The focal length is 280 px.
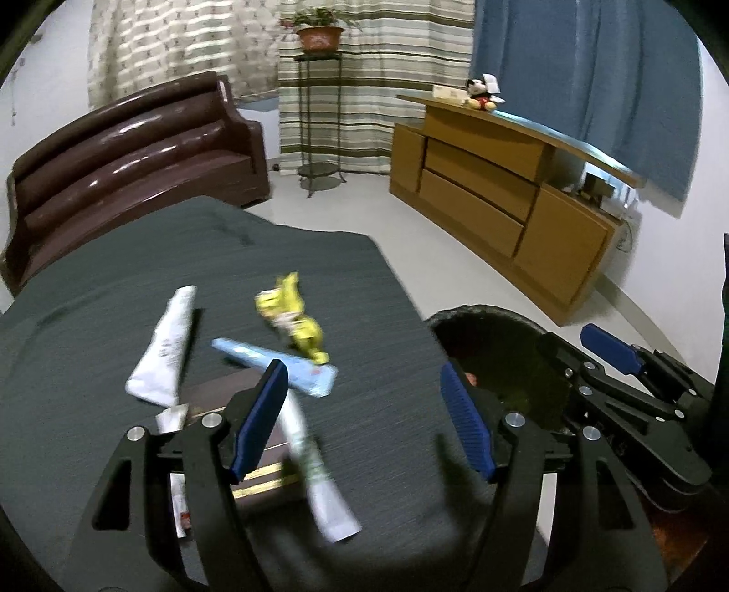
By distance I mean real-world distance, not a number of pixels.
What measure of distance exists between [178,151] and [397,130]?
141.3 cm

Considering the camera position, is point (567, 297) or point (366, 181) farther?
point (366, 181)

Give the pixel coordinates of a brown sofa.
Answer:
[127, 159]

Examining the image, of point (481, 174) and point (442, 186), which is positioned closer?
point (481, 174)

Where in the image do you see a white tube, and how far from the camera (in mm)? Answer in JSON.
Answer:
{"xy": [164, 345], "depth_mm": 162}

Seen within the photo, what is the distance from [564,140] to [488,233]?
555 mm

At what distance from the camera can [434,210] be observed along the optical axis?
1.44 meters

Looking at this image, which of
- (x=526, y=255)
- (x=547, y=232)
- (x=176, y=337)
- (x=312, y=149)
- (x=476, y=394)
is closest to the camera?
(x=476, y=394)

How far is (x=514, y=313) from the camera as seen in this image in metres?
0.36

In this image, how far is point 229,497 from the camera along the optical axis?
4.5 cm

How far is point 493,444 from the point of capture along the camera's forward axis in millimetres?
64

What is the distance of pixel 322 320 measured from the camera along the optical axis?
213 mm

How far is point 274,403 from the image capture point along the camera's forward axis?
0.09 metres

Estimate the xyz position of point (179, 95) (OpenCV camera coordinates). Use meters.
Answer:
(-1.274, -1.362, 1.223)

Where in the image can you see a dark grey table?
[91, 328]

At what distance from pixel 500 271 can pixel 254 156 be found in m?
1.48

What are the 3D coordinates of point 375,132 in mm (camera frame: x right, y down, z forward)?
(68, -1156, 1761)

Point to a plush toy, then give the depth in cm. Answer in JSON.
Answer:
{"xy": [480, 95], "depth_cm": 101.5}

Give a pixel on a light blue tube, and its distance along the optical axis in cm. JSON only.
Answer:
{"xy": [307, 375], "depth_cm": 17.3}

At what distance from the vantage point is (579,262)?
78.8 centimetres

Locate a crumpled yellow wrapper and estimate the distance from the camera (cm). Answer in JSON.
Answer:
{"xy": [294, 318], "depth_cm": 18.7}

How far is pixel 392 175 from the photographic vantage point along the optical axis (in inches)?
64.65

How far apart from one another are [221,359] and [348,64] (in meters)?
2.03
